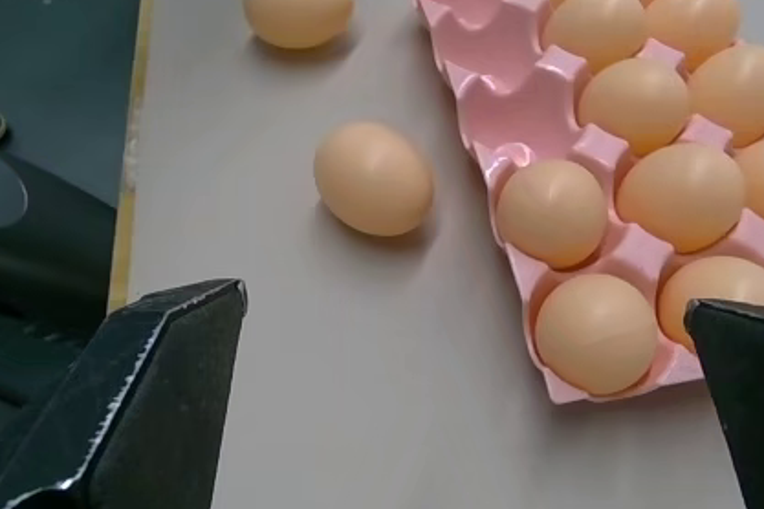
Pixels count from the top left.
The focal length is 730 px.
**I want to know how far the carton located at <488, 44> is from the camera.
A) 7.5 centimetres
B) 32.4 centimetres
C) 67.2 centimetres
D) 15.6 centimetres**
B) 32.4 centimetres

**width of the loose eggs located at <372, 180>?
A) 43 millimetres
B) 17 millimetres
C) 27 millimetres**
A) 43 millimetres

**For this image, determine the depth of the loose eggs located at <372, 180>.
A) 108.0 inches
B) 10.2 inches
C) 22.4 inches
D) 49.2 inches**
B) 10.2 inches

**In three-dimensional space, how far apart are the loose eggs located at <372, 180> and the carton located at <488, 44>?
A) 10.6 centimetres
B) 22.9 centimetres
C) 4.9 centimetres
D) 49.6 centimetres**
A) 10.6 centimetres

